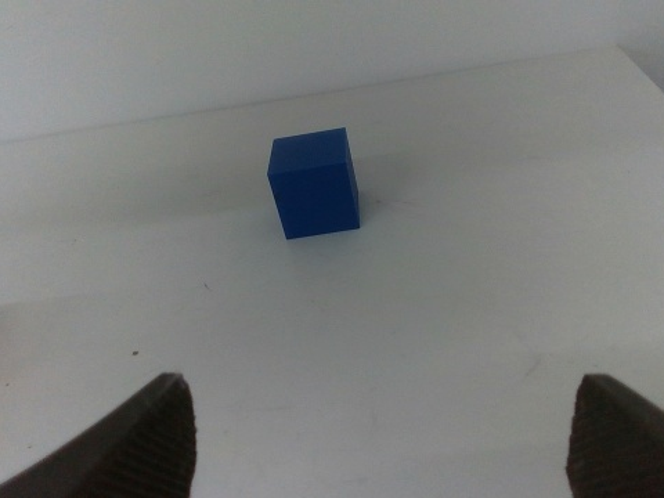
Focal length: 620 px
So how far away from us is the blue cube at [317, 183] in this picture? Around 39.9 cm.
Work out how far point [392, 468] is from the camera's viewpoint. Around 26.5 cm.
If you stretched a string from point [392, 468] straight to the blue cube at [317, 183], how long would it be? Around 19.3 cm.
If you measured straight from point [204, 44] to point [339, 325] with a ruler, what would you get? Around 38.7 cm.
